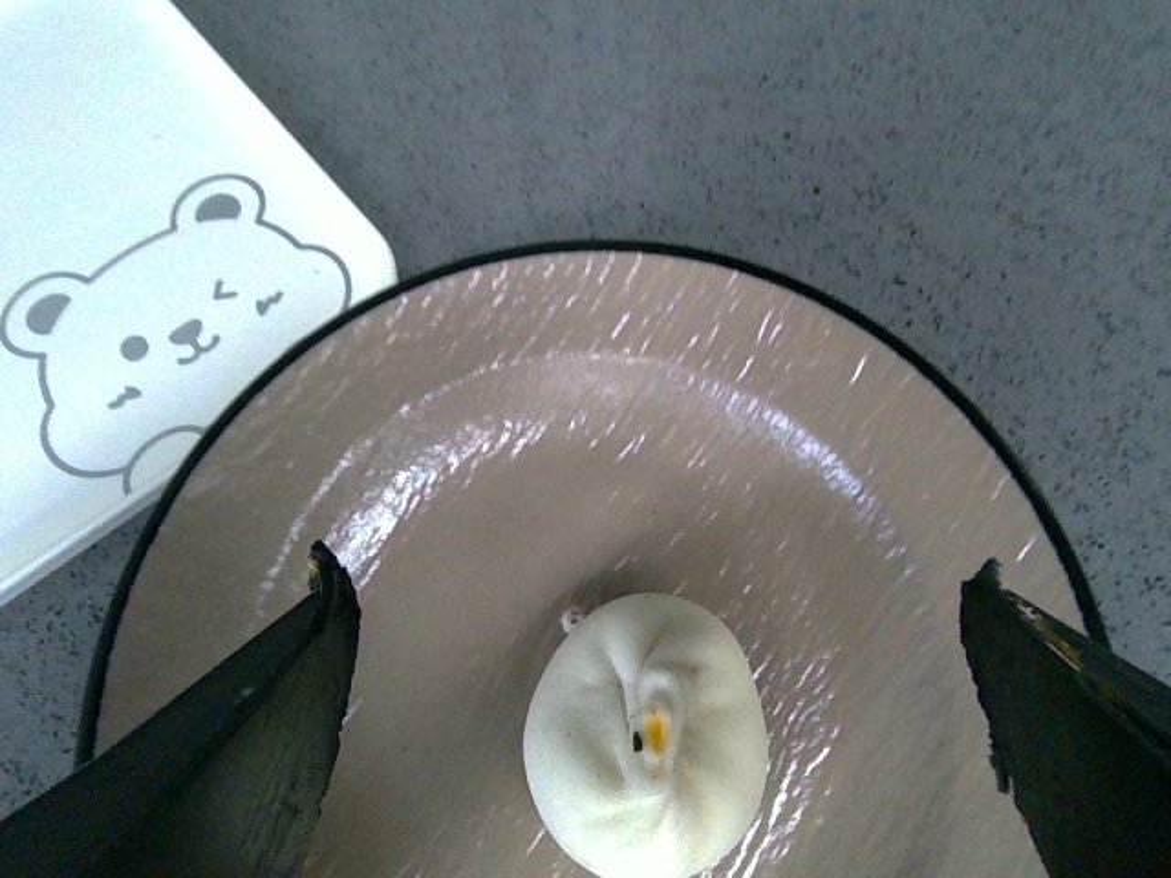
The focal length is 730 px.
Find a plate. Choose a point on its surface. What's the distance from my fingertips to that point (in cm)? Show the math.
Where the fingertips would meet: at (648, 603), depth ≈ 10.2 cm
Plate: at (538, 434), depth ≈ 19.0 cm
Forward = object depth - fingertip depth = 19.0 - 10.2 = 8.8 cm
Right of the fingertips ≈ -2.1 cm
Down from the fingertips ≈ -2.5 cm
Straight-line distance = √(forward² + right² + down²) = √(8.8² + (-2.1)² + (-2.5)²) = 9.4 cm
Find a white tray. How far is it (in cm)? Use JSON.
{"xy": [180, 242], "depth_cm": 24.6}
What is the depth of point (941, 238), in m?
0.24
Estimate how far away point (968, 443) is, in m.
0.16
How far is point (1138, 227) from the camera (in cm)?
23.9
